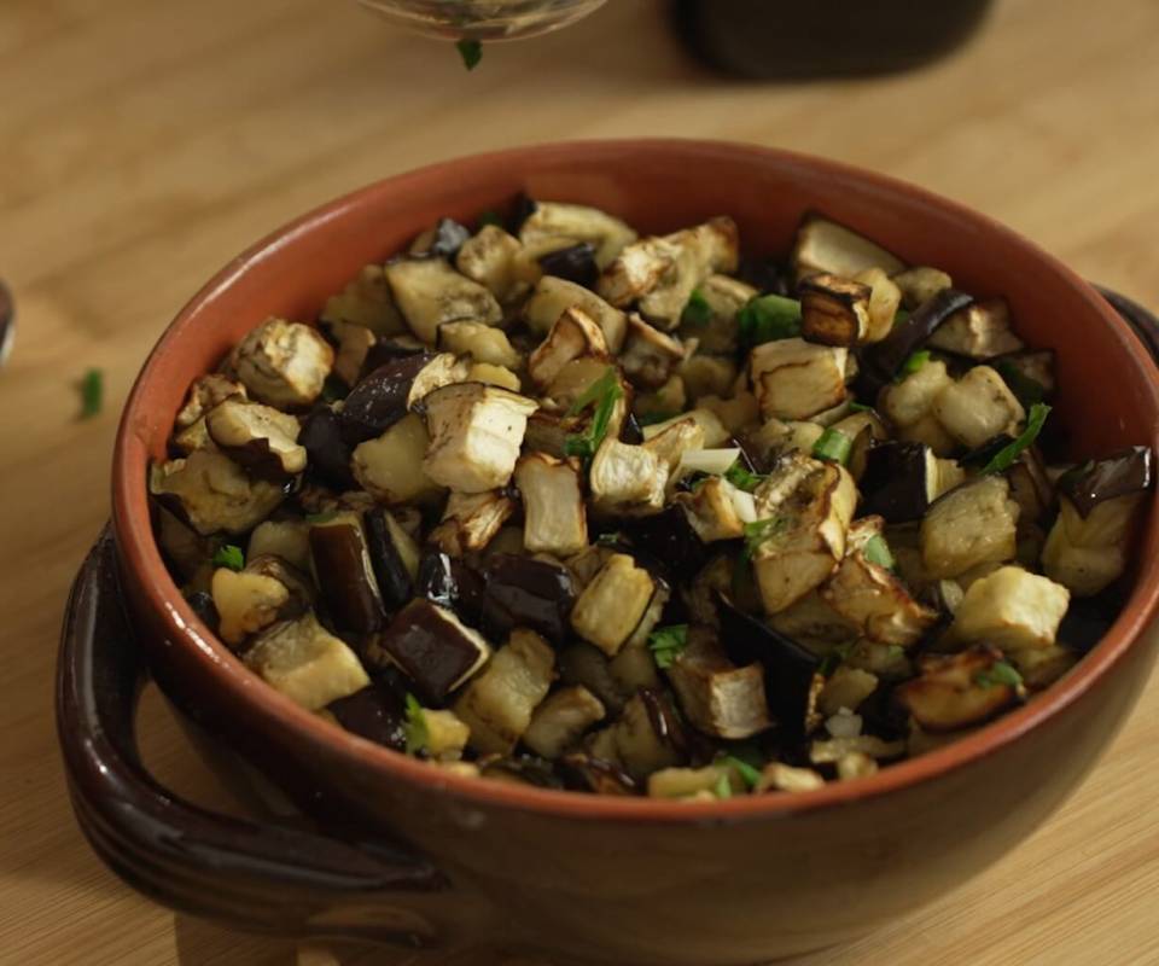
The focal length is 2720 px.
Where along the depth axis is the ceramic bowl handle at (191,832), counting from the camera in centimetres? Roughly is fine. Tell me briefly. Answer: 47 centimetres, roughly.
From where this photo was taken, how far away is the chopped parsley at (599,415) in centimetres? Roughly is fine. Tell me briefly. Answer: Maybe 53 centimetres.
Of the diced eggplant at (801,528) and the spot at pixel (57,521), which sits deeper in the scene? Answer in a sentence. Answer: That would be the spot at pixel (57,521).
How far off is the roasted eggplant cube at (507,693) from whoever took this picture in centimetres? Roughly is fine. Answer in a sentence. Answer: That's 50 centimetres.
